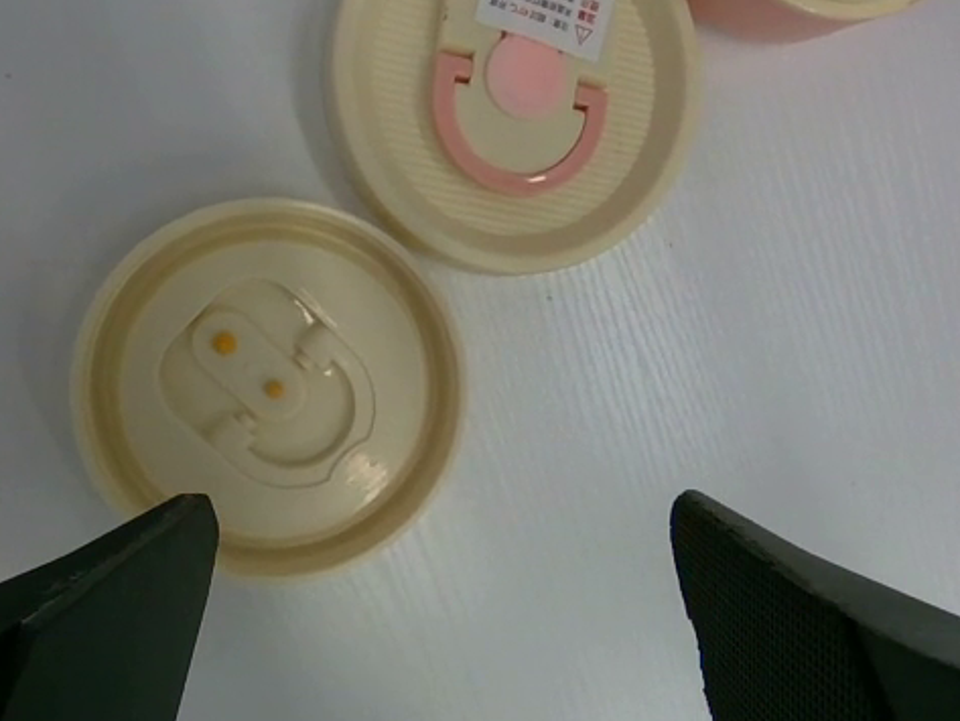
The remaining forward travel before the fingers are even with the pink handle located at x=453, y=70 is 14.4 centimetres.
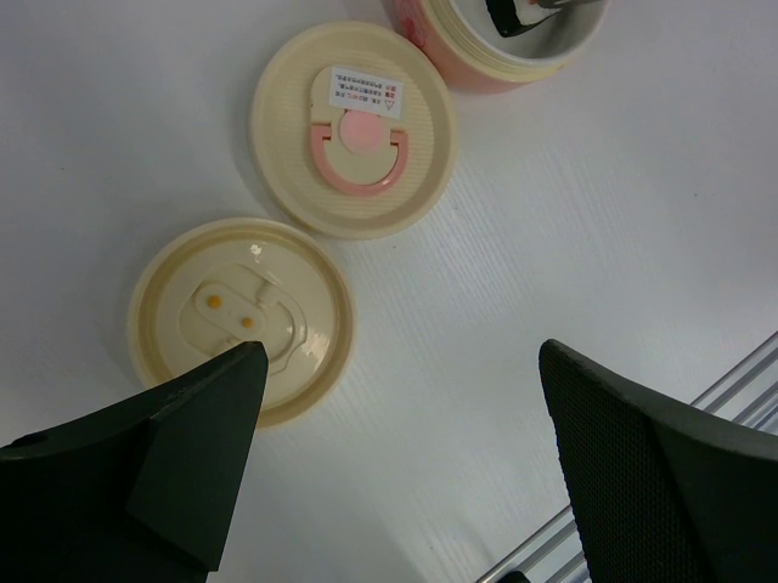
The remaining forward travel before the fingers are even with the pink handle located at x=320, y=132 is 14.3 centimetres.
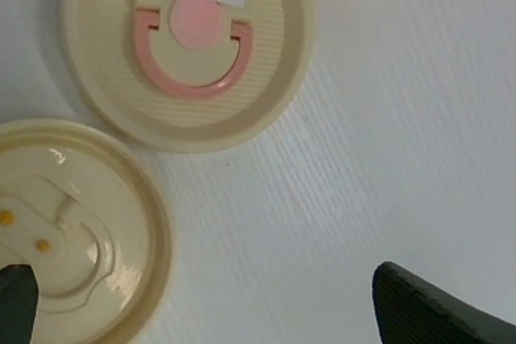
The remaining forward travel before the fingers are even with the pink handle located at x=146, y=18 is 14.3 centimetres.
